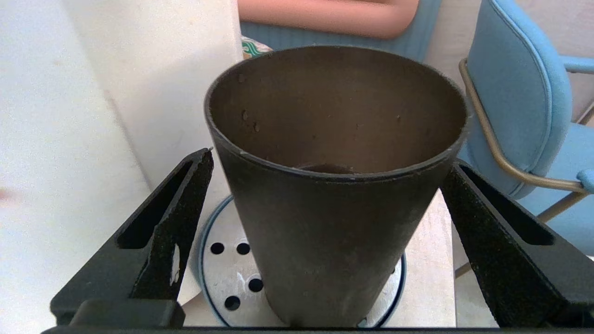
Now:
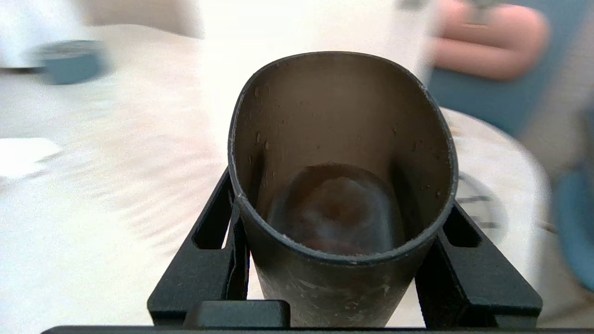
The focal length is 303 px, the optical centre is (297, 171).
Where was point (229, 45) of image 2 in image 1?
out of view
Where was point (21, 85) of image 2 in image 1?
out of view
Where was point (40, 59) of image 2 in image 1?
out of view
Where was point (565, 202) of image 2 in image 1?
[464, 155]
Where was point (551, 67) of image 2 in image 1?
[431, 20]
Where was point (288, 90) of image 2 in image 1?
moved
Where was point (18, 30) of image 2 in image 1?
out of view
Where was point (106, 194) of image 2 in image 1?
out of view
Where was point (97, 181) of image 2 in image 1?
out of view
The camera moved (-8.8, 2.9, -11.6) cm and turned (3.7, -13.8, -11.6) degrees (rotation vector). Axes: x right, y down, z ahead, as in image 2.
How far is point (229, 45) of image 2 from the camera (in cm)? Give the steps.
In image 1: out of view, so can't triangulate
Estimated depth ≈ 22.7 cm
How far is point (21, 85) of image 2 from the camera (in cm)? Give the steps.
In image 1: out of view, so can't triangulate
Estimated depth ≈ 63.3 cm
